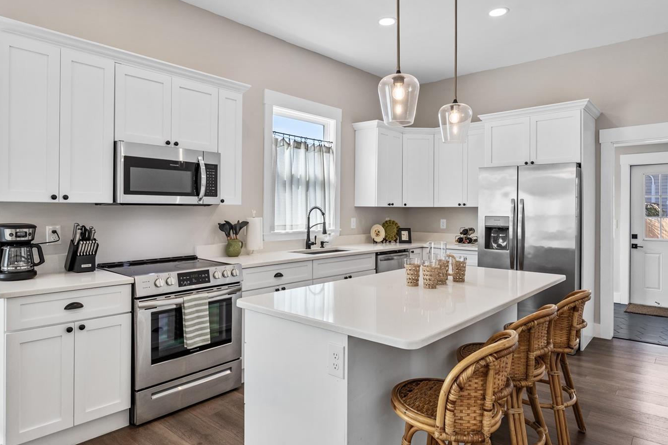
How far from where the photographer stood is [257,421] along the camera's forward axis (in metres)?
2.11

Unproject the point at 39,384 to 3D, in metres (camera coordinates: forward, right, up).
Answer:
(2.40, -1.57, -0.86)

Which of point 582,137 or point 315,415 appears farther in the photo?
point 582,137

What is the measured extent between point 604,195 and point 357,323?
4027mm

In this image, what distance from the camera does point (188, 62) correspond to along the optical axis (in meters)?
3.66

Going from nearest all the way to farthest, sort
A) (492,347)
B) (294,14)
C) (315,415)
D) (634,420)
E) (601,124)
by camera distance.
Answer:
(492,347)
(315,415)
(634,420)
(294,14)
(601,124)

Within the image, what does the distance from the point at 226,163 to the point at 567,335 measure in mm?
2684

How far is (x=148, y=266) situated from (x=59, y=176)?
2.74 ft

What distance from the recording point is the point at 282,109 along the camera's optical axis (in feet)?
14.6

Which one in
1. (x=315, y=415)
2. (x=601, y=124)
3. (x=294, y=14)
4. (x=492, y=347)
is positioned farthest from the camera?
(x=601, y=124)

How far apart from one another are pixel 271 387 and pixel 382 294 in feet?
2.29

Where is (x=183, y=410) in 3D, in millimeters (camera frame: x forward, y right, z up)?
(2991, -1002, -1253)

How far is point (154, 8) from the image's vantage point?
136 inches

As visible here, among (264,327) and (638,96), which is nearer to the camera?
(264,327)

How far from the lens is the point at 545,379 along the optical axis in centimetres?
331

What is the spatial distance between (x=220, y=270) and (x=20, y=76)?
166 centimetres

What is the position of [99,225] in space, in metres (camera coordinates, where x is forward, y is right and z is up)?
(3.11, -1.64, -0.02)

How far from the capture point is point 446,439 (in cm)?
154

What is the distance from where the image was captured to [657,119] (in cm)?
420

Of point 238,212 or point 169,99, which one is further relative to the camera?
point 238,212

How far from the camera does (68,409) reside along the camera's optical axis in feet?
8.23

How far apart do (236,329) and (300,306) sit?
5.02 ft

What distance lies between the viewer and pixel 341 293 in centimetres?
227
